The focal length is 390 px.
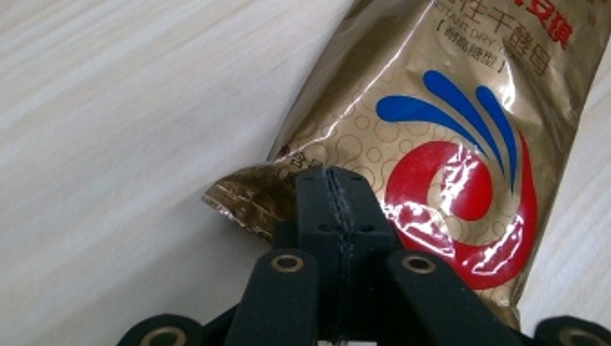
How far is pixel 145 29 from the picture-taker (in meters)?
0.144

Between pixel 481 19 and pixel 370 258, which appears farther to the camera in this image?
pixel 481 19

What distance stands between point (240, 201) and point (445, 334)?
0.178 ft

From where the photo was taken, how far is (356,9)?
0.148m

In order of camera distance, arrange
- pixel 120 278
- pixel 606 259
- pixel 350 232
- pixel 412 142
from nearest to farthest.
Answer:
1. pixel 350 232
2. pixel 412 142
3. pixel 120 278
4. pixel 606 259

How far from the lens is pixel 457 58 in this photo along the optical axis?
0.336 feet

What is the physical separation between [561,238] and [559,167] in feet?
0.148

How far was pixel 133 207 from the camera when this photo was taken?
125 millimetres

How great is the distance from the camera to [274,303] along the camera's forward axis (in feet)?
0.196

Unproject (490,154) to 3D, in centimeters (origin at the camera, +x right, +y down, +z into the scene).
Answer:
(4.6, -0.4, 9.8)

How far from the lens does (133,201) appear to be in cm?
12.6

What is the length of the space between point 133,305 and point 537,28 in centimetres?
14.3

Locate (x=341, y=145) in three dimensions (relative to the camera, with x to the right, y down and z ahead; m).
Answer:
(0.009, -0.006, 0.095)

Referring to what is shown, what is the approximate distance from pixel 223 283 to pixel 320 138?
0.058 metres

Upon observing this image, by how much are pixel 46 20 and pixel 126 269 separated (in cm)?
9.6

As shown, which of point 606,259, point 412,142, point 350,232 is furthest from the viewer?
point 606,259

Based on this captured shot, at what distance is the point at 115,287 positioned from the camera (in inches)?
4.64

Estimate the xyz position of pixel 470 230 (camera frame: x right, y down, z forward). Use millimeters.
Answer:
(39, 14, 95)

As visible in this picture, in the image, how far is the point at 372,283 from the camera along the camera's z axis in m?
0.075

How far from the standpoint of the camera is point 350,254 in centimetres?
7.3

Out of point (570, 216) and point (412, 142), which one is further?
point (570, 216)

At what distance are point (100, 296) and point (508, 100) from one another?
0.128m

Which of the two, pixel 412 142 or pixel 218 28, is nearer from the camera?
pixel 412 142
